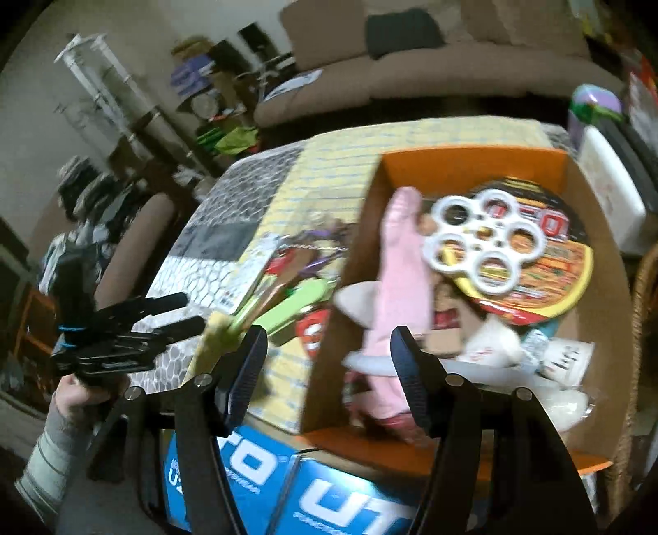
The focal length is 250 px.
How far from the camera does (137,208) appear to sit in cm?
93.9

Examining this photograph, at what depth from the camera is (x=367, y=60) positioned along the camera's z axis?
0.945 metres

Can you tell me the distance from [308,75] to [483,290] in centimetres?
136.0

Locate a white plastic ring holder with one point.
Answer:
(479, 247)

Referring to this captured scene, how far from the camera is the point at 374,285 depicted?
0.213 m

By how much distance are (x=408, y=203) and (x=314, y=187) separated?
0.793 ft

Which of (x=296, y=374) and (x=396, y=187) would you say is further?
(x=396, y=187)

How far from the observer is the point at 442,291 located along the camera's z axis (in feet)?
0.715

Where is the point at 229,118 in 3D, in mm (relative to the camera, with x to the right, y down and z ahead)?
(-585, -880, 1256)

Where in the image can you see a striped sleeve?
(49,465)

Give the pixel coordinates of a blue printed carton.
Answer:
[329, 494]

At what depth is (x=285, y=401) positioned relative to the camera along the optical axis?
0.258 meters

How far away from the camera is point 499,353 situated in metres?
0.151

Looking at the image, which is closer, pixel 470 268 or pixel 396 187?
pixel 470 268

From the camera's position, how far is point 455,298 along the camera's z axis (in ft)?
0.720

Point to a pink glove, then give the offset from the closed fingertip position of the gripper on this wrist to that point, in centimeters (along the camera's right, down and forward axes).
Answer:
(401, 268), offset (6.3, -3.5, 8.5)

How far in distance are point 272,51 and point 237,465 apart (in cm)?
208.8

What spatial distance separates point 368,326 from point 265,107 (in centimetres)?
121.9

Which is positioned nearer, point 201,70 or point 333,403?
point 333,403

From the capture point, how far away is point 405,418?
164 mm

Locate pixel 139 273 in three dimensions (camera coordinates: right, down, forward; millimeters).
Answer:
(-791, 32, 857)
